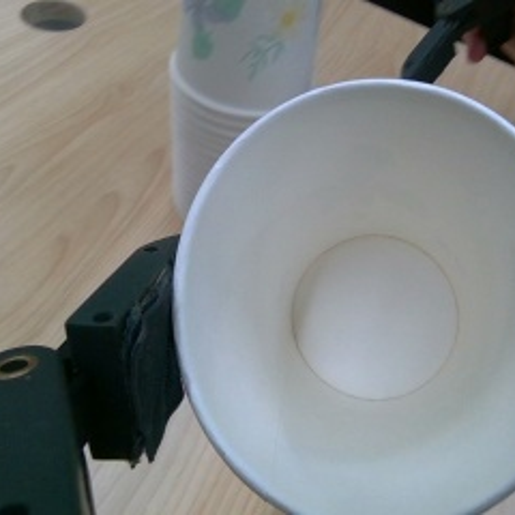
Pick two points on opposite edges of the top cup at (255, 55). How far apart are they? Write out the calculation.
Real span ≈ 6.0 cm
Edge pixels: (179, 55), (314, 55)
Span in the image = 314 − 179 = 135 px
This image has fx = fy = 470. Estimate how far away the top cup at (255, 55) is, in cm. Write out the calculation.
Depth = focal length × real span ÷ span in the image = 470 × 6.0 ÷ 135 = 20.9 cm
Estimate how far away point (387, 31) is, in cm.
49.0
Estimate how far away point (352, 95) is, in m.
0.09
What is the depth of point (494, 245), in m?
0.10
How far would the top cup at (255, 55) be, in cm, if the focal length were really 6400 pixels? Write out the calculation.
Depth = focal length × real span ÷ span in the image = 6400 × 6.0 ÷ 135 = 284.4 cm
